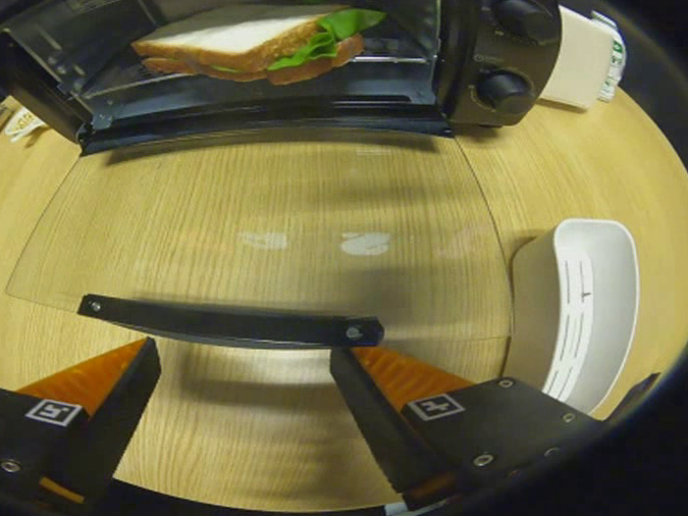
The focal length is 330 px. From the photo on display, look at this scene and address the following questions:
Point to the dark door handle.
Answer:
(234,322)

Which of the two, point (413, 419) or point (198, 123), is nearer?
point (413, 419)

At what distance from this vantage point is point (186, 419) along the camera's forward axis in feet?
0.539

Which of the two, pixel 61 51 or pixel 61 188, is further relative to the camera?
pixel 61 188

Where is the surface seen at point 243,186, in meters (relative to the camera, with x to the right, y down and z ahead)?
(-0.070, -0.058, 0.222)

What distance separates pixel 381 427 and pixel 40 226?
12.66 inches

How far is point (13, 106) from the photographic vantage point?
29.2cm

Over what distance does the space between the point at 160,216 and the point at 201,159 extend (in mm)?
62

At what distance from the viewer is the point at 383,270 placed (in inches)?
7.90

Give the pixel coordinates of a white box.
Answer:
[586,60]

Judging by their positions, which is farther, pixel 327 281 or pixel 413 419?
pixel 327 281

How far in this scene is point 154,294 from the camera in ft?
0.633

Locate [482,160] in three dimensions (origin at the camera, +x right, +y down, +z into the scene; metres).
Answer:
(0.110, -0.079, 0.230)

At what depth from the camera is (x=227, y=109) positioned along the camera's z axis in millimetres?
211

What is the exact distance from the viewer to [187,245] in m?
0.207

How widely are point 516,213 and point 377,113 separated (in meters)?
0.125

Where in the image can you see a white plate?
(576, 315)

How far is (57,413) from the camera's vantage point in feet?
0.189

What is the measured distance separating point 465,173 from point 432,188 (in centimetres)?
3.1

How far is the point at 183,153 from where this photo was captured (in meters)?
0.233

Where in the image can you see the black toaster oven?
[500, 35]
